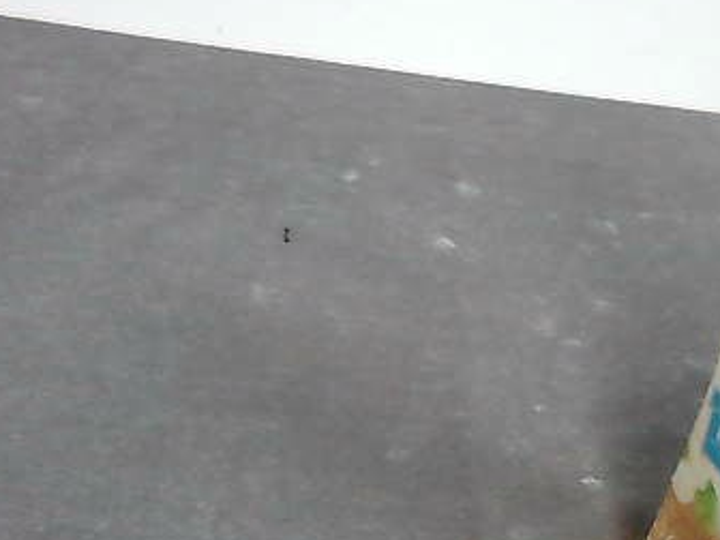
- What's the distance from my viewpoint to the point at (208, 264) in inches? Reply in plain English.
- The camera depth at the point at (208, 264) is 17.2 inches.
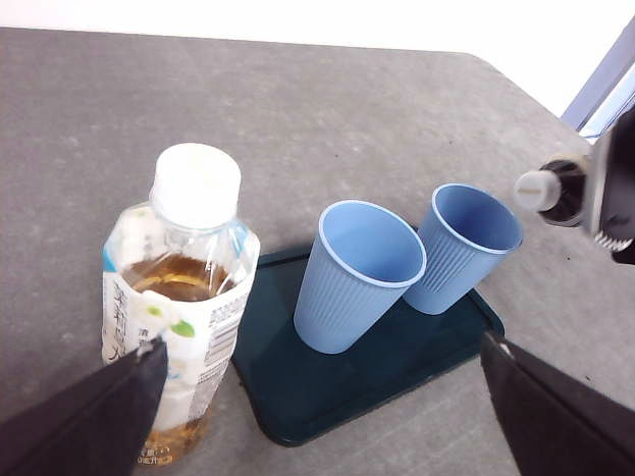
- What's the distance from my viewpoint to the point at (464, 145) in inches? Reply in plain English.
- The camera depth at the point at (464, 145) is 28.8 inches.
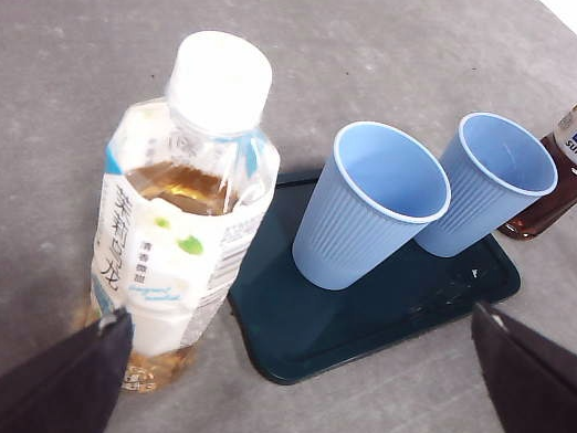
- What's the distance from my viewpoint to the point at (523, 369) in inches? Reply in plain English.
- The camera depth at the point at (523, 369) is 3.8 inches.
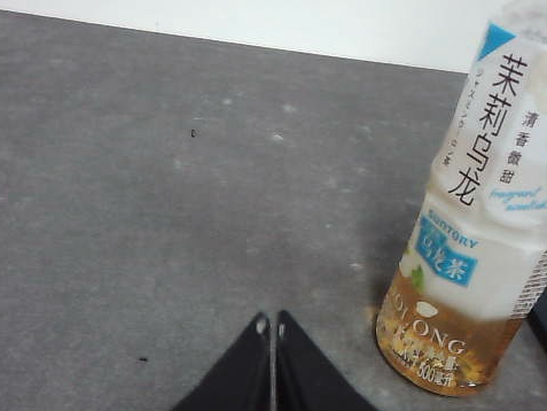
- What's the distance from my viewpoint to the point at (501, 2) in inches? Reply in plain English.
- The camera depth at the point at (501, 2) is 27.1 inches.
